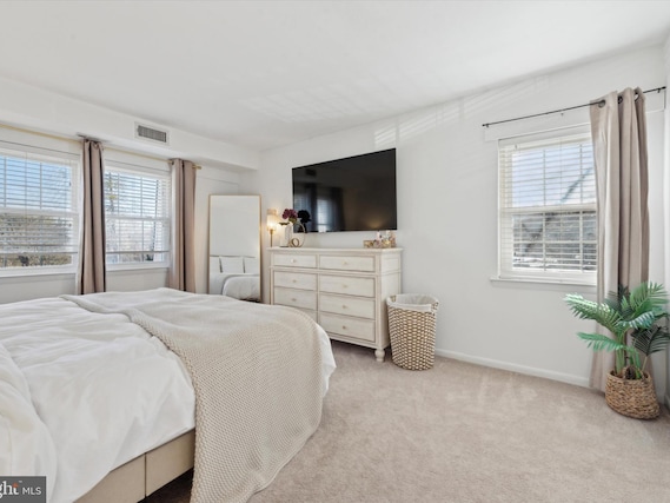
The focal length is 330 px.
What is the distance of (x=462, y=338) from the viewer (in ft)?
10.1

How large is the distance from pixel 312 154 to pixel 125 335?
3097 mm

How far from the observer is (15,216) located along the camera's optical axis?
313 cm

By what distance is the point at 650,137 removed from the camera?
7.28ft

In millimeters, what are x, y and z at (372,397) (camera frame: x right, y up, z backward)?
(275, -1053, -2356)

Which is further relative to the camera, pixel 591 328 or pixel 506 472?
pixel 591 328

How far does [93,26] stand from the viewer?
204 cm

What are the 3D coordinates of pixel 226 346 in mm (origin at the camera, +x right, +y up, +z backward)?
(-498, -440, -1520)

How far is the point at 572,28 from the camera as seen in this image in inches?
80.0

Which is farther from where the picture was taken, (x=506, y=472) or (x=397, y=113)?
(x=397, y=113)

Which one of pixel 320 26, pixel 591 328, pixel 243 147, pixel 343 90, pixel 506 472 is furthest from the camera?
pixel 243 147

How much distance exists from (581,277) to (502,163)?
3.71ft

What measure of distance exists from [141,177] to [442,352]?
398cm

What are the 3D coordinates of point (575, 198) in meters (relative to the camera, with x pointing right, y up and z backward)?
(1.90, 0.42, -2.54)

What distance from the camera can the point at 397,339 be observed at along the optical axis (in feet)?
9.67

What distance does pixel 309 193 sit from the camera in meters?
4.06

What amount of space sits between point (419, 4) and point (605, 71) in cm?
160

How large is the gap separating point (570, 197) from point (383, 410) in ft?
7.16

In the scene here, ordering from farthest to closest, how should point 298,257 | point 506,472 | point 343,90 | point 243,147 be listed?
1. point 243,147
2. point 298,257
3. point 343,90
4. point 506,472

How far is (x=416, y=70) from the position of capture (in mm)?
2538

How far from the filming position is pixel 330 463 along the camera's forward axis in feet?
5.39

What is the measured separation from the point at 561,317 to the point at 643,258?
27.8 inches
